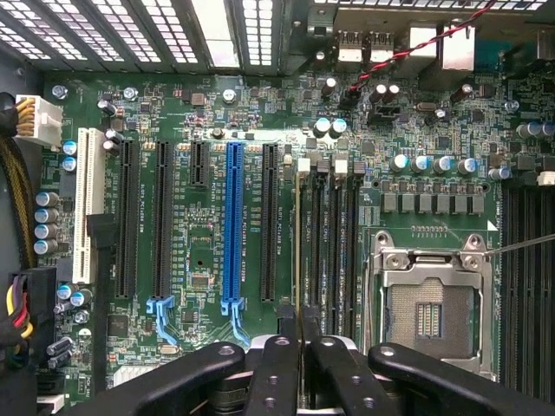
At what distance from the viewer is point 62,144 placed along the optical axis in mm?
200

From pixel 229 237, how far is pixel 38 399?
14.3cm

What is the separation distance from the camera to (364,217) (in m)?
0.202

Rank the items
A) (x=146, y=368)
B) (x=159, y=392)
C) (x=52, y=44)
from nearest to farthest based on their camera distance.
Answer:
1. (x=159, y=392)
2. (x=52, y=44)
3. (x=146, y=368)

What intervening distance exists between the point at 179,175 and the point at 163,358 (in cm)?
10.8

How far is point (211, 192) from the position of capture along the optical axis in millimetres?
202

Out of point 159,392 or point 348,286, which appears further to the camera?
point 348,286

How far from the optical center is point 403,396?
0.095 metres

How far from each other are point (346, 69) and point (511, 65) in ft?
0.326

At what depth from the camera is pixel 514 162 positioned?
20.2cm

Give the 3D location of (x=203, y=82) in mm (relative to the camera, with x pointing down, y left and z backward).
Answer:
(-77, 44, -203)

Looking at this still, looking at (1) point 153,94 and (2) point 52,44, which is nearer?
(2) point 52,44

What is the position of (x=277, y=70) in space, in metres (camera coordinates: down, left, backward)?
(-0.082, 0.000, -0.198)

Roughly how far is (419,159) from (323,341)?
129mm

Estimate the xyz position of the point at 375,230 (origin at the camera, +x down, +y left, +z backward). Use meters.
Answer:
(0.010, -0.059, -0.202)

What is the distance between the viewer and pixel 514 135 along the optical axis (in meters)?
0.206

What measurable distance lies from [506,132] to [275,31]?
0.152 meters

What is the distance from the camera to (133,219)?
19.7 cm

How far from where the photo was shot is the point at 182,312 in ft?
0.656

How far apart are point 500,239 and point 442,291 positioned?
0.158 ft

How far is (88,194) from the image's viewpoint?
0.185 m

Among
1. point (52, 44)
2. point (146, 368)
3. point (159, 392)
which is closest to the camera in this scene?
point (159, 392)
